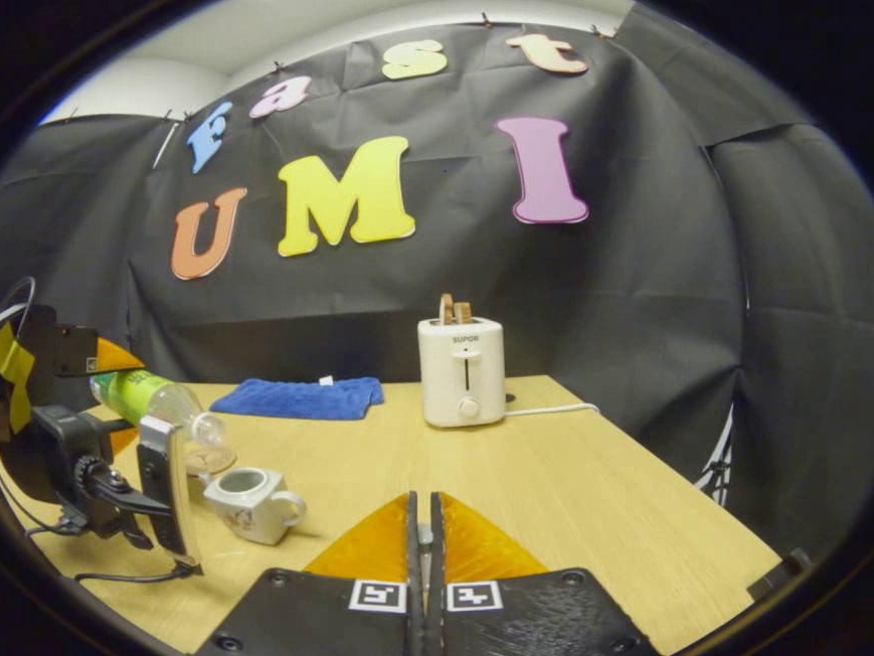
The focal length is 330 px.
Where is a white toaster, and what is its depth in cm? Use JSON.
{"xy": [462, 371], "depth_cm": 47.1}
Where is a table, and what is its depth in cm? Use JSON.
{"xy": [585, 486], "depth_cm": 29.2}
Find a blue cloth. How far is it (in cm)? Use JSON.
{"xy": [299, 397], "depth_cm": 64.3}
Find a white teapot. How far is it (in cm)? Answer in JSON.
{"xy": [248, 499], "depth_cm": 21.2}
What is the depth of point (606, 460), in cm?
33.7
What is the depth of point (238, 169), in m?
0.749
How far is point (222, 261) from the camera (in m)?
0.810
